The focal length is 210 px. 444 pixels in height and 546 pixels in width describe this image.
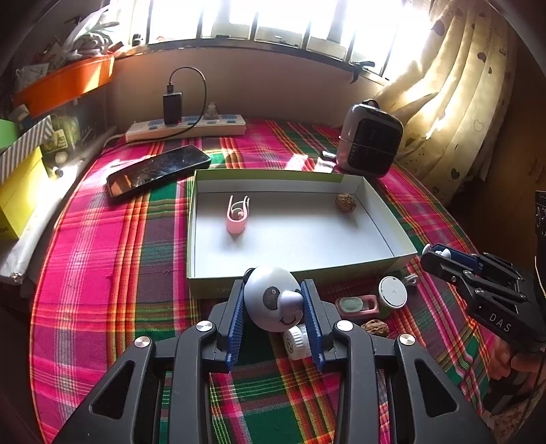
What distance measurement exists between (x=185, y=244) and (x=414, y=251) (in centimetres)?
25.5

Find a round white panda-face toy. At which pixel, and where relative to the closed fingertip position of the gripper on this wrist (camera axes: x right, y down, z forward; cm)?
[277,300], offset (0.3, 0.1, -2.3)

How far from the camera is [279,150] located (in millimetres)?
379

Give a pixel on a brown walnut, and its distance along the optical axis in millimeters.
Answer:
[345, 203], 262 millimeters

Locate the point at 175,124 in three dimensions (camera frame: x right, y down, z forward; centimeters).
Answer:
(-19.7, -21.7, 35.3)

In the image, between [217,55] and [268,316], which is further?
[217,55]

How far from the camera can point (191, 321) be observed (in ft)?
0.500

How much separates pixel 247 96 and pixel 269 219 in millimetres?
419

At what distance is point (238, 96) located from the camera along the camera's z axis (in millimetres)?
467

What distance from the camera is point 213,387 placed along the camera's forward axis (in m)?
0.120

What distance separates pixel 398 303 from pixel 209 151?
0.351m

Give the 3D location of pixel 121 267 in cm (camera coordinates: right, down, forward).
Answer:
(-15.0, 3.5, 16.7)

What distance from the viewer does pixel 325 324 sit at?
7.7 centimetres

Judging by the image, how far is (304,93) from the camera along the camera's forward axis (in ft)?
1.613

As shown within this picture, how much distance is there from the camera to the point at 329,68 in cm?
43.9

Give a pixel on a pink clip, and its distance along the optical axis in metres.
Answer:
[237,214], 0.226 metres

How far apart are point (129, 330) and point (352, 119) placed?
40.8 cm

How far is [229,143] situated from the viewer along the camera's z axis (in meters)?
0.367

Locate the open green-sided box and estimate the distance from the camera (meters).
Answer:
[375,266], 0.191 meters

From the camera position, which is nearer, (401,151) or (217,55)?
(217,55)

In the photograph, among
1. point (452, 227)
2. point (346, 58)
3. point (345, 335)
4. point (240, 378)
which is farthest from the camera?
point (346, 58)
